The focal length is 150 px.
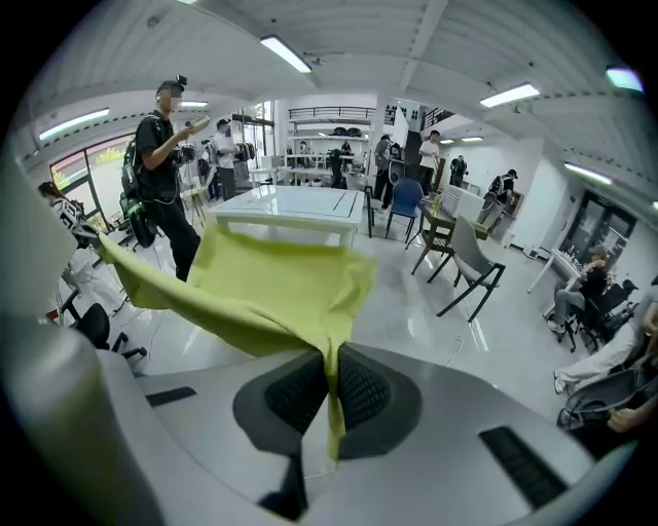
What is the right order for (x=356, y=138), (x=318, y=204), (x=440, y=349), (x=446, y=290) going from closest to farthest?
1. (x=318, y=204)
2. (x=440, y=349)
3. (x=446, y=290)
4. (x=356, y=138)

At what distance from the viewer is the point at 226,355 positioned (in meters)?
1.058

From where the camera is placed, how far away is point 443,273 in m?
1.994

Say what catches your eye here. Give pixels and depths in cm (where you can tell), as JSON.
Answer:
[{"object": "table", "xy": [292, 205], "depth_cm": 84.4}, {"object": "tablecloth", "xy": [272, 293]}]

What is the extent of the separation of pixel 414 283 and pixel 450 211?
0.975 metres

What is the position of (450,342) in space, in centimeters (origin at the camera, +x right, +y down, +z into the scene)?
(114.2, 74.2, 119.3)

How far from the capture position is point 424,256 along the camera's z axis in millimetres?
1782

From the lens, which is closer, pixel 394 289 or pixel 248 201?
pixel 248 201

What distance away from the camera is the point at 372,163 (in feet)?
12.685

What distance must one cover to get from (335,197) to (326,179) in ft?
13.971

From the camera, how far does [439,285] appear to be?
1813 millimetres

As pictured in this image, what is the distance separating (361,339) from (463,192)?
71.66 inches

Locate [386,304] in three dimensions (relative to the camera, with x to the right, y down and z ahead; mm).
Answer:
(571, 413, 1561)

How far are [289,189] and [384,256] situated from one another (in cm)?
162.2

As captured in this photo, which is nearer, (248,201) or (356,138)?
(248,201)

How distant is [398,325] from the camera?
137.3 cm

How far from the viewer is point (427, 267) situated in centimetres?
209.4

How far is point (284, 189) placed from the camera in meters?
1.196
